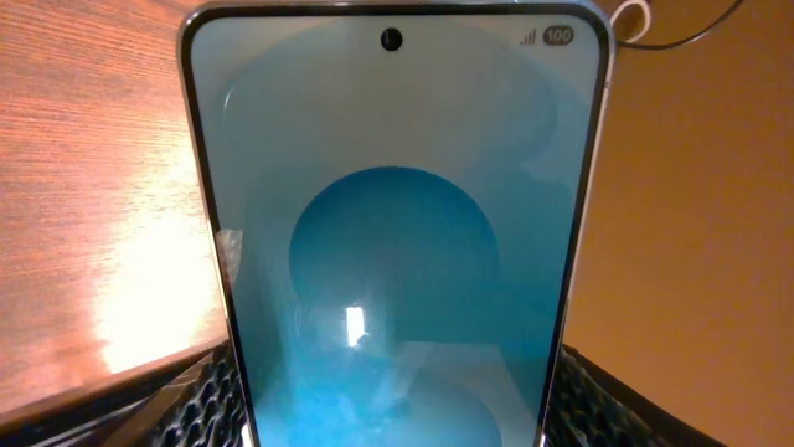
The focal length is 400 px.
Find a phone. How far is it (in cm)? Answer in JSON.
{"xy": [395, 119], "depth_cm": 7.1}
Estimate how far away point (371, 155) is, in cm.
7.3
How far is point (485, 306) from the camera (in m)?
0.083
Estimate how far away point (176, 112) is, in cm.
25.0
